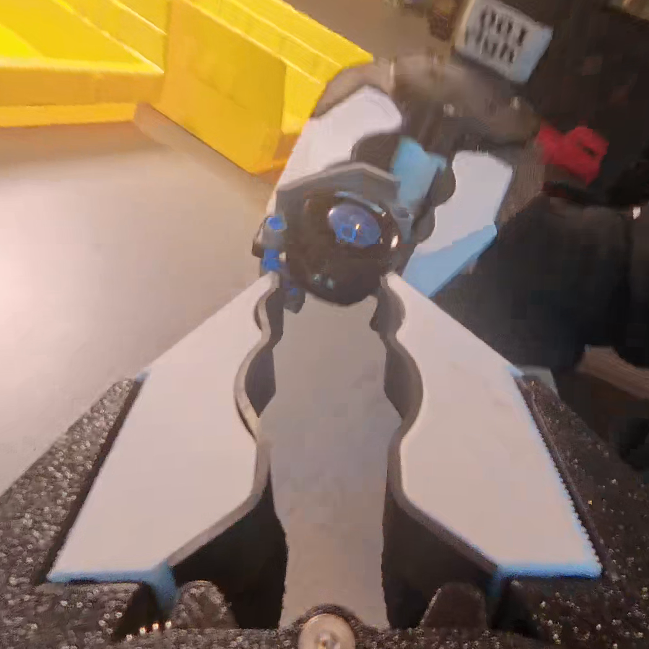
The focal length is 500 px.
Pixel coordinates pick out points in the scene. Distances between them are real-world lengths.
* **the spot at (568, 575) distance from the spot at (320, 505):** 176 mm.
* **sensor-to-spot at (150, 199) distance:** 361 mm.
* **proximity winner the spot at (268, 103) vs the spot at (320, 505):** The spot at (320, 505).
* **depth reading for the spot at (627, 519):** 68 mm.
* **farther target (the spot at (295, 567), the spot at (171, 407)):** The spot at (295, 567).
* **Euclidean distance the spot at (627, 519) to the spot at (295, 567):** 160 mm.
